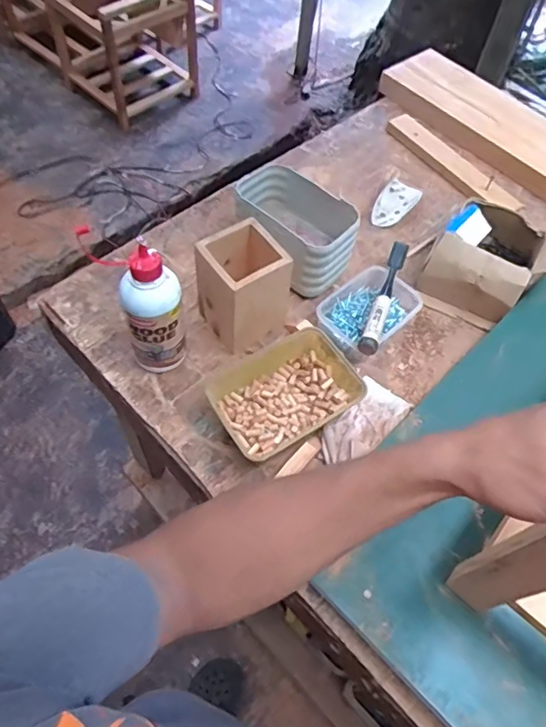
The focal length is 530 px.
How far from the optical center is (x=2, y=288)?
2.06m

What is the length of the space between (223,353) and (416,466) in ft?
1.47

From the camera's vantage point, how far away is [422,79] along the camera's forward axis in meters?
1.05

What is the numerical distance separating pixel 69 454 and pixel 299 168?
1.11 m

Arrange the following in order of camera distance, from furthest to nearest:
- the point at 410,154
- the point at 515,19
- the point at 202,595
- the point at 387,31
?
the point at 387,31, the point at 515,19, the point at 410,154, the point at 202,595

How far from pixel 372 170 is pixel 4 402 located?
4.425ft

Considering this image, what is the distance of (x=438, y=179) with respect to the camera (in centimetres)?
94.3

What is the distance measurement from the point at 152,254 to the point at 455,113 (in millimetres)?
758

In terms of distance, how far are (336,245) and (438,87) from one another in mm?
562

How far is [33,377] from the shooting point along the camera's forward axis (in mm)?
1707

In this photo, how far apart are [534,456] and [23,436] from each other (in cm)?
171.2

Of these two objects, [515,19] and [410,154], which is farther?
[515,19]

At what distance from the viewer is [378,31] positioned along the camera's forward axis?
2.31m

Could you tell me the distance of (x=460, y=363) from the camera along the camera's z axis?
71.7 cm

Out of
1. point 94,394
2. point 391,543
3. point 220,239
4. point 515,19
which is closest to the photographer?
point 391,543

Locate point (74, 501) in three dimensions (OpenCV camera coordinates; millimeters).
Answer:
(-600, 416, 1595)

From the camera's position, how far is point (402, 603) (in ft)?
1.79

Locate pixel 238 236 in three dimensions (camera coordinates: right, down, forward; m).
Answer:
(-0.044, -0.162, 0.673)

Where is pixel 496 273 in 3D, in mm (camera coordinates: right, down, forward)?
(314, -126, 743)

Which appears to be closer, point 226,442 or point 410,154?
point 226,442

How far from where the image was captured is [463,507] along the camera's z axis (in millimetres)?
594

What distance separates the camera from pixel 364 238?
34.39 inches

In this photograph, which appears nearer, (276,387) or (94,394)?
(276,387)
